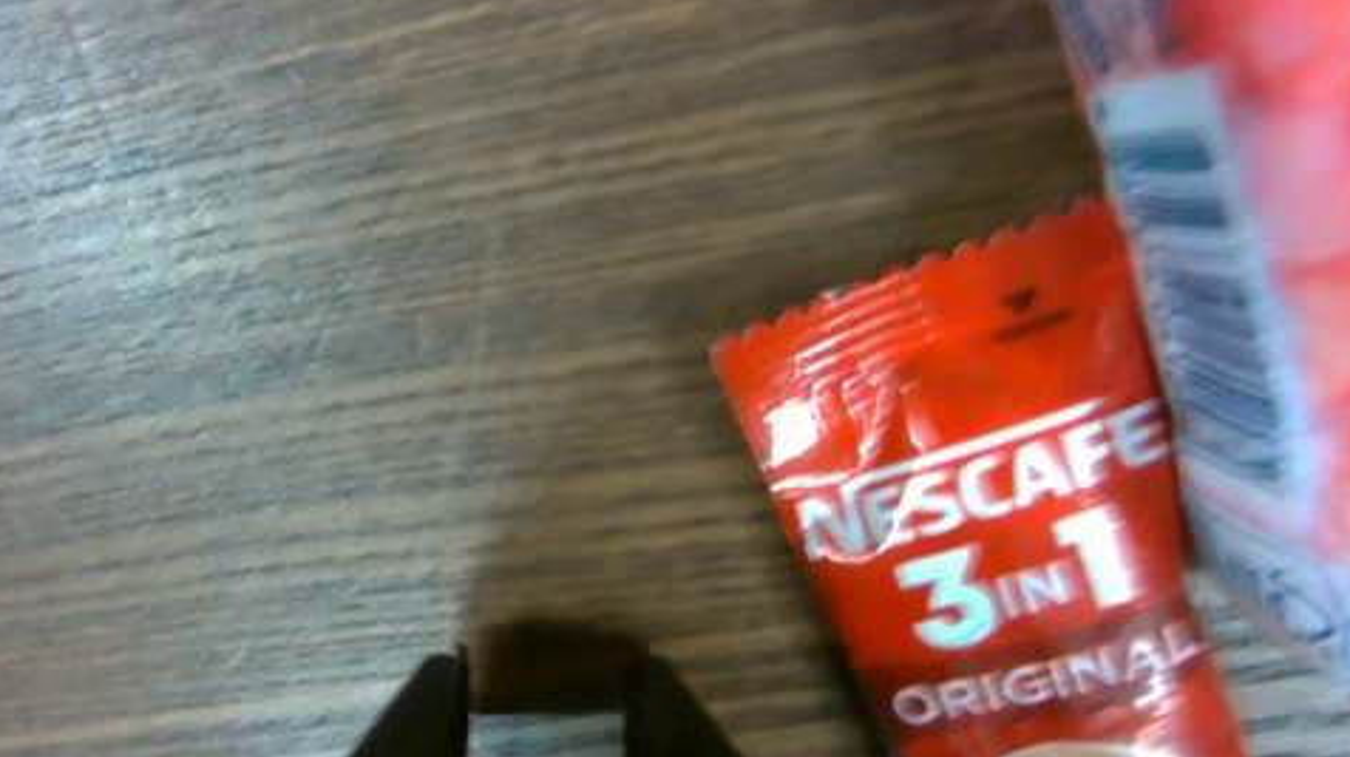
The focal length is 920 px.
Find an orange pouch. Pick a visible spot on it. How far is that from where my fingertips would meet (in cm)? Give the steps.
Where the fingertips would meet: pixel (547, 698), depth ≈ 9.5 cm
Orange pouch: pixel (951, 418), depth ≈ 7.7 cm
Forward = object depth - fingertip depth = 7.7 - 9.5 = -1.8 cm
Right of the fingertips ≈ 3.4 cm
Down from the fingertips ≈ -3.0 cm
Distance = sqrt(forward^2 + right^2 + down^2) = sqrt((-1.8)^2 + 3.4^2 + (-3.0)^2) = 4.9 cm
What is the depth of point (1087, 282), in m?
0.074
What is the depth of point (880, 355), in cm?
7.9
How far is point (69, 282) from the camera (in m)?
0.098
